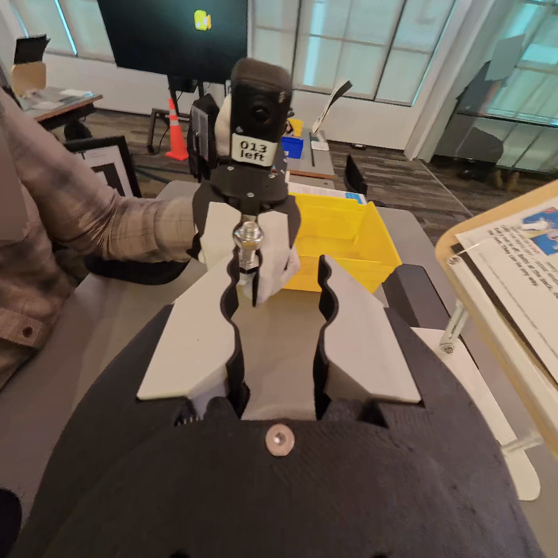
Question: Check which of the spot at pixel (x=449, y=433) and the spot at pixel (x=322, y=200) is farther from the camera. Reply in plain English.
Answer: The spot at pixel (x=322, y=200) is more distant.

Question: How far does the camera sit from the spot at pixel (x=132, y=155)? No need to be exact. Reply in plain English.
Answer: The camera is 327 cm from the spot at pixel (x=132, y=155).

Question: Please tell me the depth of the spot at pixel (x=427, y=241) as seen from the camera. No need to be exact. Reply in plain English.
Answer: Roughly 64 cm.

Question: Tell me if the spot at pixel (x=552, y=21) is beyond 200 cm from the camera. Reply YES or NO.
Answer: YES

